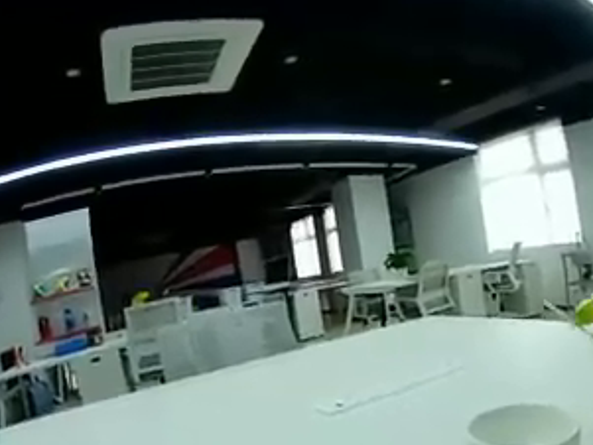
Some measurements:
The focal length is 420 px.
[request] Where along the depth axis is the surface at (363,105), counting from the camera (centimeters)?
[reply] 411 centimeters.
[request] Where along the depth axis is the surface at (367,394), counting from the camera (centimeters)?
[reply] Its depth is about 65 centimeters.
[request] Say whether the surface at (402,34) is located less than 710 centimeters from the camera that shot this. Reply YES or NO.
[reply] YES.
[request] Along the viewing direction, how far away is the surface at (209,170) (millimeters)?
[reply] Maybe 5352 millimeters.
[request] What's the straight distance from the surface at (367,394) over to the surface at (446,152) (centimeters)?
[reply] About 571 centimeters, straight-line.
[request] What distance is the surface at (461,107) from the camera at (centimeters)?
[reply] The depth is 431 centimeters.
